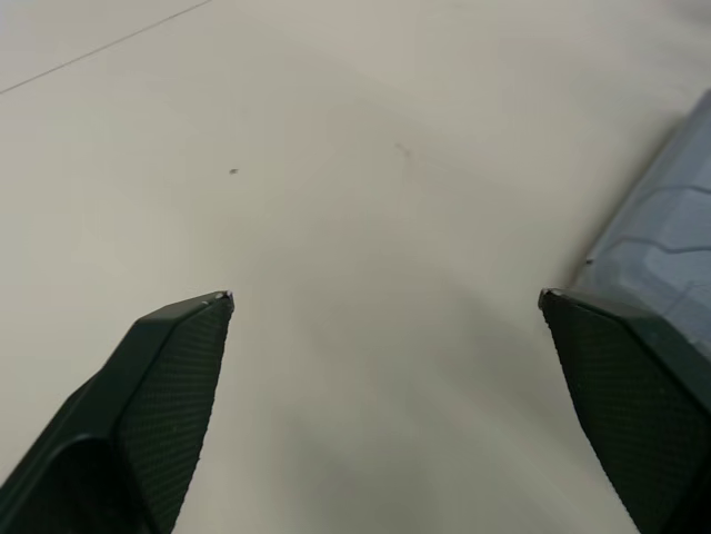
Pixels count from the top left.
pixel (587, 313) distance from viewpoint = 8 cm
relative depth pixel (172, 18) wrt pixel (622, 386) = 21 cm
pixel (179, 496) / pixel (597, 317) distance = 8 cm
real distance pixel (604, 460) to pixel (220, 347) = 8 cm
farther from viewpoint pixel (220, 347) vs pixel (179, 496) = pixel (220, 347)
distance camera to pixel (597, 317) = 8 cm
pixel (172, 18) / pixel (587, 313) distance = 31 cm
pixel (604, 460) z distance from camera = 8 cm
